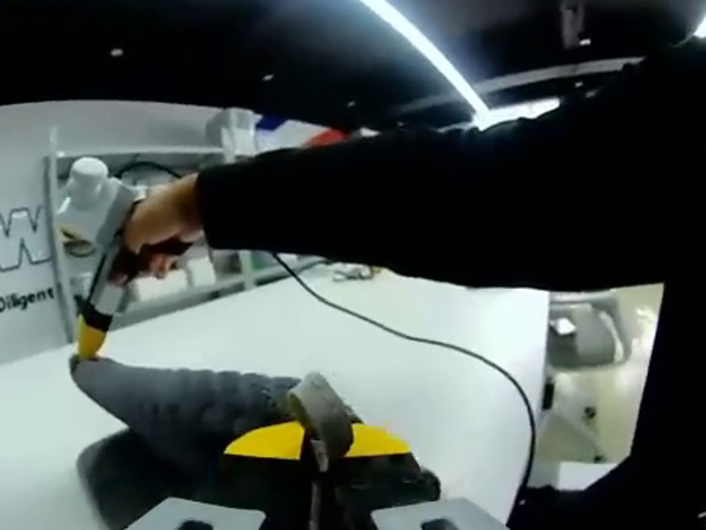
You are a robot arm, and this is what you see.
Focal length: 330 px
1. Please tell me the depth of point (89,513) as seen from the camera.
13 cm
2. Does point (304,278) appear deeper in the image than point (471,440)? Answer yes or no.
Yes
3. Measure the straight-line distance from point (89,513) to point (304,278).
90 cm
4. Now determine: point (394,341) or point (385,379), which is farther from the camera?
Point (394,341)
